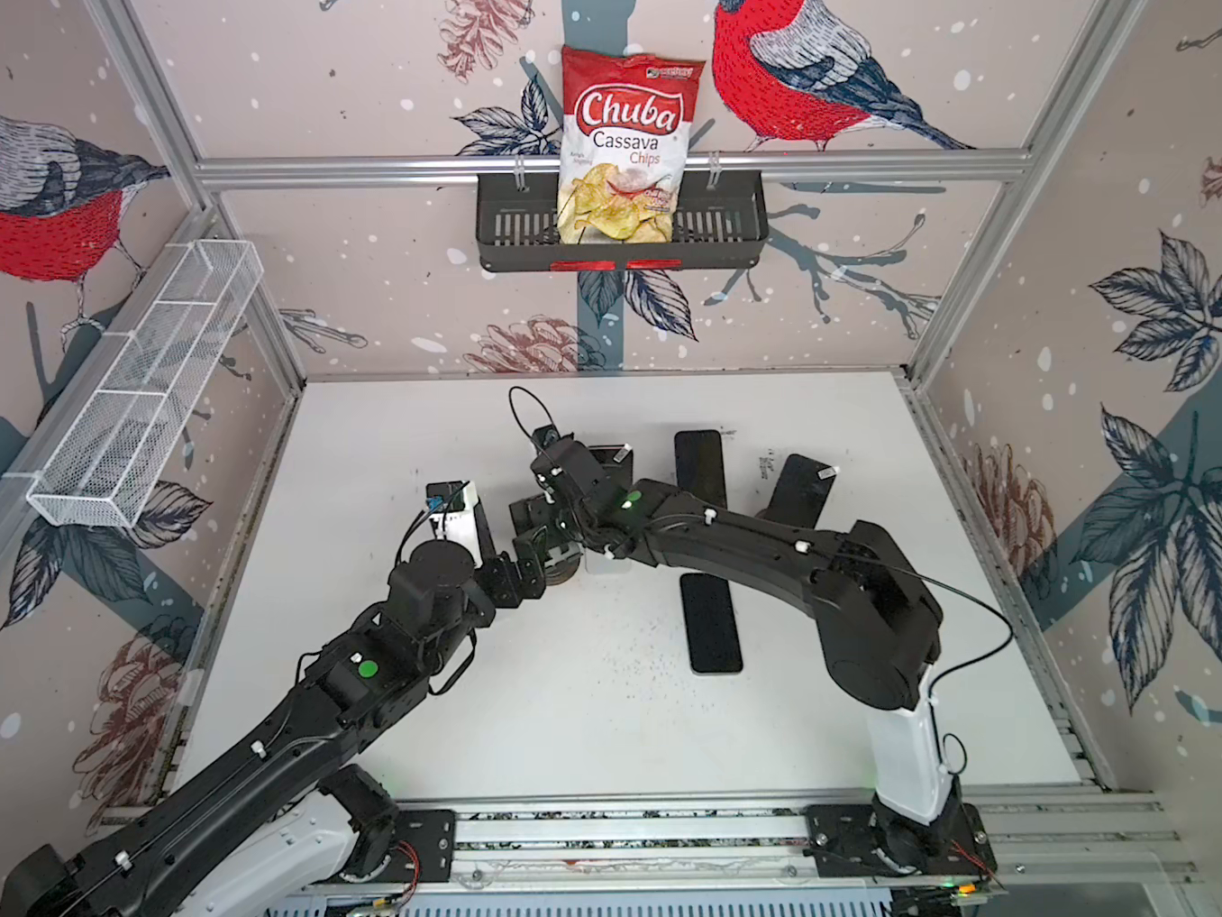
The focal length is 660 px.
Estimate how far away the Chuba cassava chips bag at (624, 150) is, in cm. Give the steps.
True size ≈ 24.1 cm
Opposite edges: (616, 247), (633, 54)
Size in the image = √((633 − 616)² + (247 − 54)²) = 194 px
Depth = focal length × true size ÷ size in the image = 660 × 24.1 ÷ 194 = 82.0 cm
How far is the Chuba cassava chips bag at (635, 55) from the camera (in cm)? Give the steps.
True size ≈ 18.5 cm
Opposite edges: (564, 45), (706, 65)
Size in the image = √((706 − 564)² + (65 − 45)²) = 143 px
Depth = focal length × true size ÷ size in the image = 660 × 18.5 ÷ 143 = 85.4 cm
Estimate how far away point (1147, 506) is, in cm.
77.2
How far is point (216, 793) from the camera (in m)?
0.459
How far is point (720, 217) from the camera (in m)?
0.960
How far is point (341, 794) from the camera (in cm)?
64.9
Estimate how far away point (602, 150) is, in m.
0.857
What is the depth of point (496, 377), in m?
1.267
